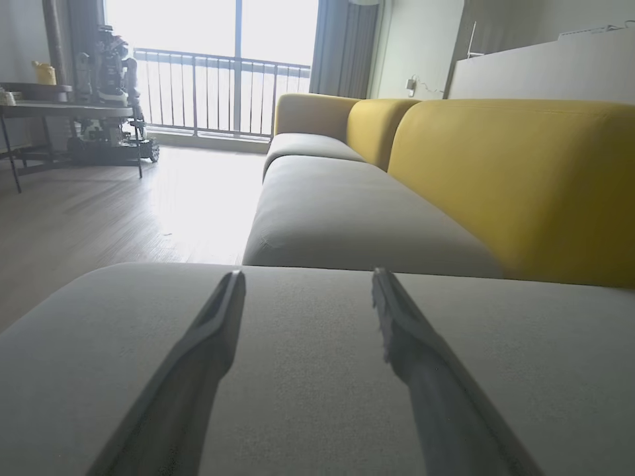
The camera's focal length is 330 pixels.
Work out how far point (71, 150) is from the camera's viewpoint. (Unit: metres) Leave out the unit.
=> 2.1
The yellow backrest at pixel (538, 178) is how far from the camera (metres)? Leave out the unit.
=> 0.7
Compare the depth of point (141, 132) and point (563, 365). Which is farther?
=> point (141, 132)
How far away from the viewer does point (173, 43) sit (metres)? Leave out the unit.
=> 2.9
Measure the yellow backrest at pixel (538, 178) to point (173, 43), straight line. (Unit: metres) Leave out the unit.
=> 3.3
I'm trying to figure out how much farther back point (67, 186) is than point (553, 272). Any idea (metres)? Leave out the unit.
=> 1.1
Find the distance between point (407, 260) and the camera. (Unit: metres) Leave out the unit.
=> 0.7
